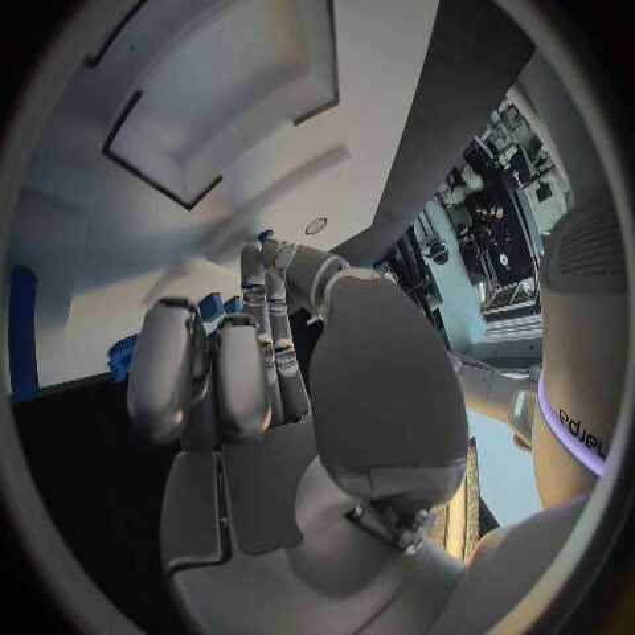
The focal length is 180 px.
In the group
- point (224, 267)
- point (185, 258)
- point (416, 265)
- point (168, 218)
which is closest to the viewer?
point (168, 218)

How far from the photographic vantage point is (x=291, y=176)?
9.3 centimetres

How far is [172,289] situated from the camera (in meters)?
0.114

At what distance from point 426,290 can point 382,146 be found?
58.2cm

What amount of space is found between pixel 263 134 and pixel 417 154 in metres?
0.159

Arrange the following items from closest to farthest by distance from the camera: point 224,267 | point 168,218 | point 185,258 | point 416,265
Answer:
1. point 168,218
2. point 185,258
3. point 224,267
4. point 416,265

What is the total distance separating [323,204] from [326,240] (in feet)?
0.230

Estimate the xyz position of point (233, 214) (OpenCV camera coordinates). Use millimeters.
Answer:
(-49, -50, 96)

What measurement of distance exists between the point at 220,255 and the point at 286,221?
0.055 meters

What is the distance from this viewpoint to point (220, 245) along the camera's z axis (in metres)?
0.112

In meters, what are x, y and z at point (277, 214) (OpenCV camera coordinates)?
(-0.025, -0.057, 0.115)

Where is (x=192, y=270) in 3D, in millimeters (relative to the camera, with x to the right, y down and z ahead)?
(-90, -28, 114)

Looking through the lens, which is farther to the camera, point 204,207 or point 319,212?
point 319,212

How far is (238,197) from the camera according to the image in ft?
0.287

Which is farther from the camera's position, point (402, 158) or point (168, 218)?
point (402, 158)

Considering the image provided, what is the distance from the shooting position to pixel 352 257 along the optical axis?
14.32 inches

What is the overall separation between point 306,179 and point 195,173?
0.231 feet

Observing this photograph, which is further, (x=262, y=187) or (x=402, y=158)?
(x=402, y=158)

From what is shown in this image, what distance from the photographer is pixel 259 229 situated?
11.9cm

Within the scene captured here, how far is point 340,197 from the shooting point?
0.141m

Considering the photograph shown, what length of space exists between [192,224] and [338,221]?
0.143m

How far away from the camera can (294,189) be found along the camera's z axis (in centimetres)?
10.1

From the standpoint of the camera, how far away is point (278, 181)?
0.092 metres
